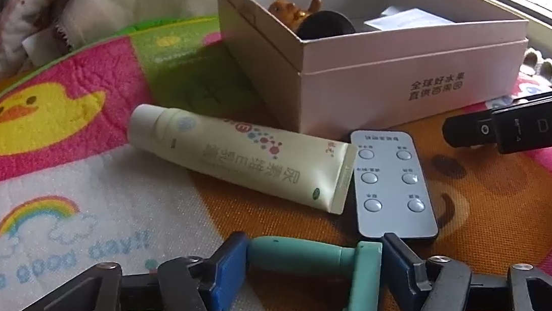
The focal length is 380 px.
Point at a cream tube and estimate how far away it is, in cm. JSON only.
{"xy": [240, 156], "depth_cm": 18.8}
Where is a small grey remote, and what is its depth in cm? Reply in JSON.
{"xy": [389, 185], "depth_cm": 18.8}
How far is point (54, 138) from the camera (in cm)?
22.1
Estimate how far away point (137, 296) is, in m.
0.088
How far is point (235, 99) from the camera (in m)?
0.264
